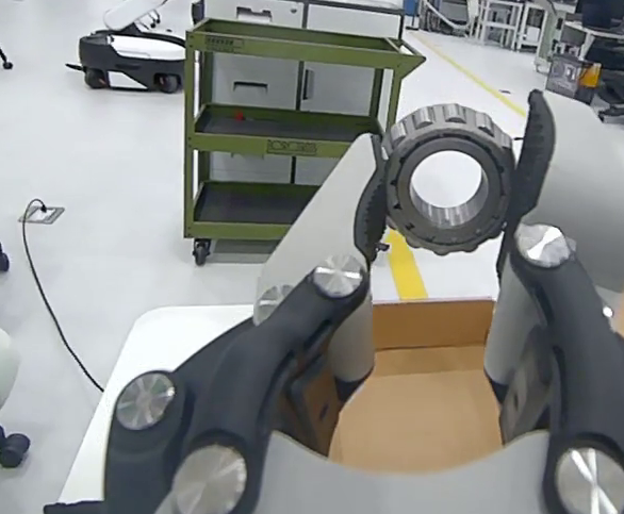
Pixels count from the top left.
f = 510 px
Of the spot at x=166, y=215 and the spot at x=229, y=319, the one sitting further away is the spot at x=166, y=215.
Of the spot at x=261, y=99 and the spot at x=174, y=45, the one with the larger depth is the spot at x=174, y=45.
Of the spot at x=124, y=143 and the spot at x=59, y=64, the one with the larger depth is the spot at x=59, y=64.
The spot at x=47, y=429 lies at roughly 1.3 m from the camera.
